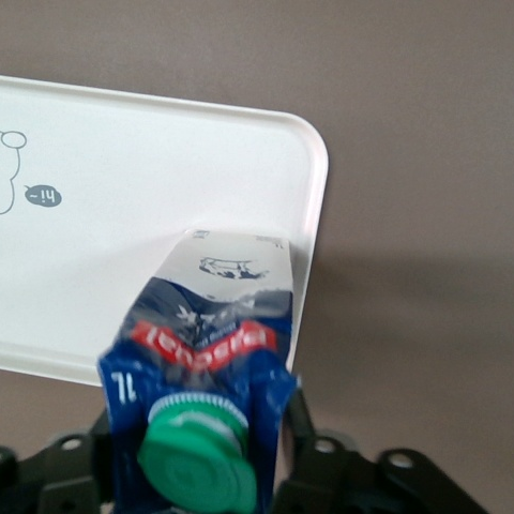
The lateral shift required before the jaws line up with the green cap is 0.002m left.
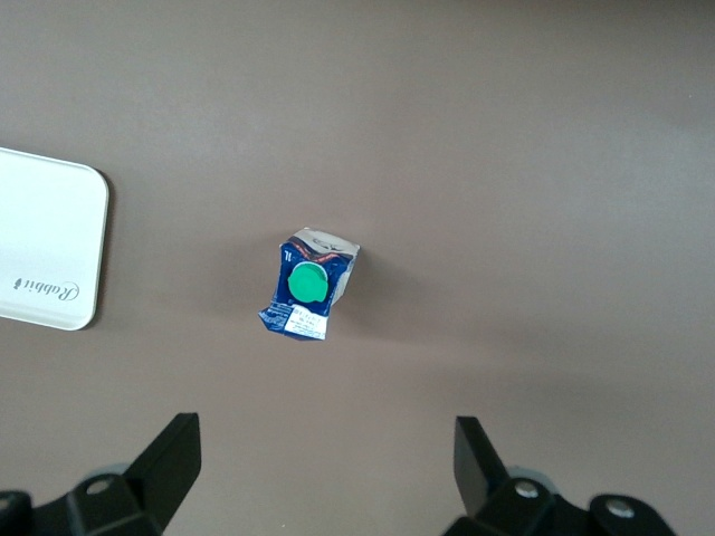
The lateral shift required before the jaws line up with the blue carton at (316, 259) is 0.025m left.
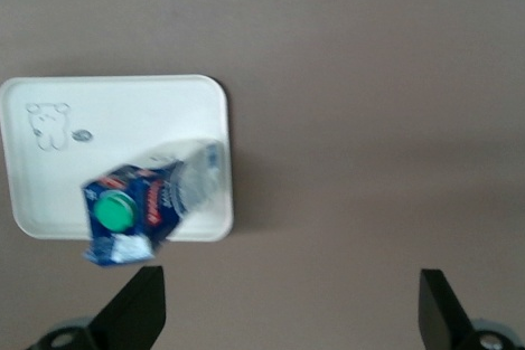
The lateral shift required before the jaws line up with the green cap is 0.171m left.
